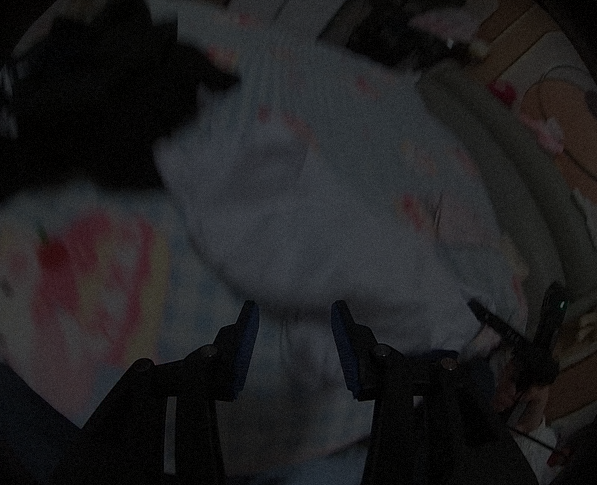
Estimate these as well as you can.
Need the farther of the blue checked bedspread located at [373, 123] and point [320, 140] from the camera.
the blue checked bedspread located at [373, 123]

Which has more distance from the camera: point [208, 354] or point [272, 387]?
point [272, 387]

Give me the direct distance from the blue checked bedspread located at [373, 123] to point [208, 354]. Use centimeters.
72 cm

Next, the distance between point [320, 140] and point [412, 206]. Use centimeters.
26 cm

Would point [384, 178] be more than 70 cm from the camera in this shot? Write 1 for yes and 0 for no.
0

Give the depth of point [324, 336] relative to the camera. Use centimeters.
20 cm

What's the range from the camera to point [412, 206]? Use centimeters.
48 cm

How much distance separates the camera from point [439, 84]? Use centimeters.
93 cm

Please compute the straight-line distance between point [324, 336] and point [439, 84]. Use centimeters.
159 cm

